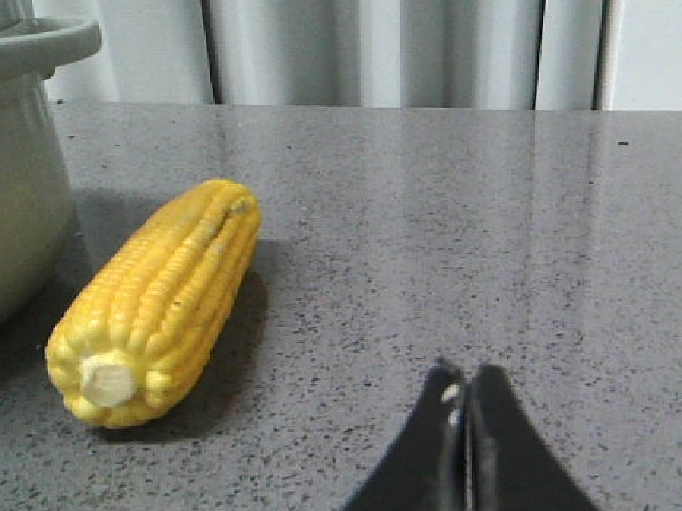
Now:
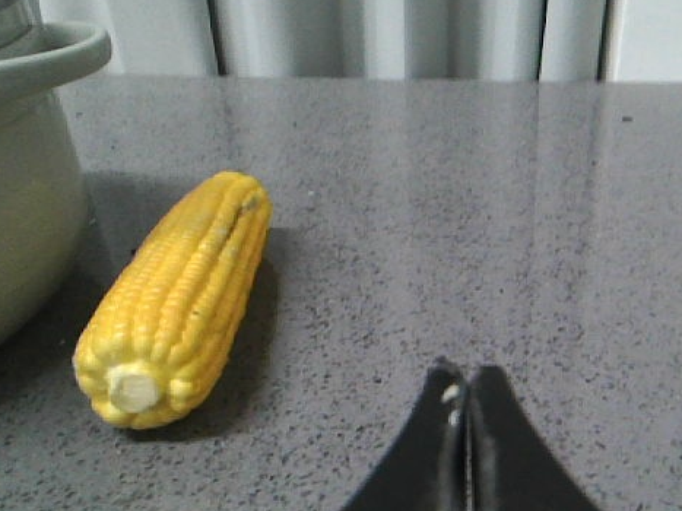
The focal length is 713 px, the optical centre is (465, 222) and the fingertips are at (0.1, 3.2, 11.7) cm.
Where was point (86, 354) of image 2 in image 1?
[60, 343]
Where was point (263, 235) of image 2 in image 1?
[252, 241]
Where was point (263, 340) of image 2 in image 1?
[248, 346]
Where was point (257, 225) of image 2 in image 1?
[246, 229]
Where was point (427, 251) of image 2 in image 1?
[421, 262]
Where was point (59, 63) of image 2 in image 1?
[44, 46]
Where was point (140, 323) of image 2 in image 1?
[118, 311]
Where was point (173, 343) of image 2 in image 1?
[152, 332]
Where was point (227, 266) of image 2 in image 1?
[212, 262]
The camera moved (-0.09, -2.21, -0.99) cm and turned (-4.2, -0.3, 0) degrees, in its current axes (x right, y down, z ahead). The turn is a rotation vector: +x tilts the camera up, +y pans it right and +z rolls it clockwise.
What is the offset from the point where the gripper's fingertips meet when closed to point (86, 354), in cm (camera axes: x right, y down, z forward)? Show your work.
Same point in image 1: (60, 343)
Lens distortion: small
With the camera's turn undone = (60, 343) rotated by (4.2, 0.3, 0) degrees = (69, 290)
Parallax in y = 290 - 354 = -64 px
Pixels from centre = 290 - 222 = 68 px
Depth = (focal length * move down - pixels from centre * move ahead) / parallax = (713 * (-2.21) - 68 * (-0.99)) / (-64) = (-1575.73 - (-67.32)) / (-64) = -1508.41 / (-64) = 23.6 cm
Right of the camera ~ -12.4 cm
Down from the camera ~ 4.3 cm
Offset = (right, down, depth) - fingertips = (-12.4, 4.3, 23.6) - (0.1, 3.2, 11.7) = (-12.5, 1.1, 11.9) cm
Between the fingers? no
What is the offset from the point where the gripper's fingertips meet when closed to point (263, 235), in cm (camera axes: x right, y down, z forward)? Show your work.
Same point in image 1: (252, 241)
Lens distortion: small
With the camera's turn undone = (252, 241) rotated by (4.2, 0.3, 0) degrees = (256, 189)
Parallax in y = 189 - 235 = -46 px
Pixels from centre = 189 - 222 = -33 px
Depth = (focal length * move down - pixels from centre * move ahead) / parallax = (713 * (-2.21) - (-33) * (-0.99)) / (-46) = (-1575.73 - 32.67) / (-46) = -1608.4 / (-46) = 35.0 cm
Right of the camera = (x - centre x) * depth / focal length = (263 - 465) * 35.0 / 713 = -9.9 cm
Down from the camera = (y - centre y) * depth / focal length = (235 - 222) * 35.0 / 713 = 0.6 cm
Offset = (right, down, depth) - fingertips = (-9.9, 0.6, 35.0) - (0.1, 3.2, 11.7) = (-10.0, -2.6, 23.3) cm
Between the fingers? no
